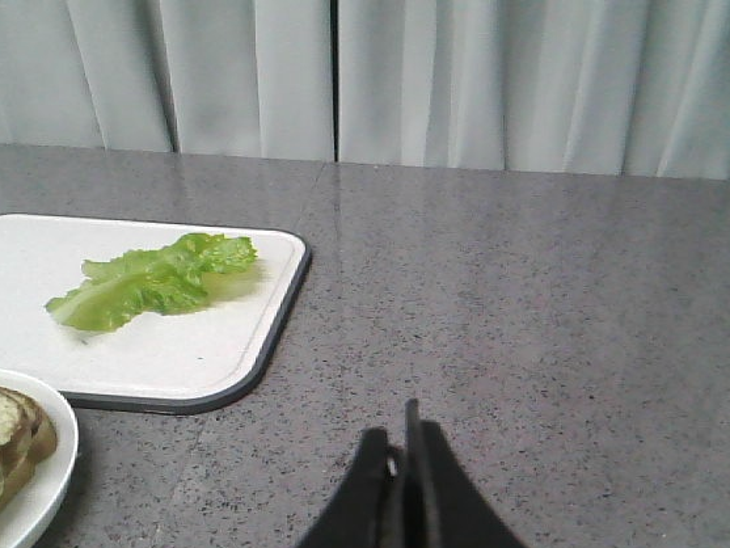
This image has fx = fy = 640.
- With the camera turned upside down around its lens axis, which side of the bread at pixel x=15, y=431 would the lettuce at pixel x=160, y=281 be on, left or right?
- Left
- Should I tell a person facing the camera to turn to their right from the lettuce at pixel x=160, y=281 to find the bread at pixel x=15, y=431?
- Yes
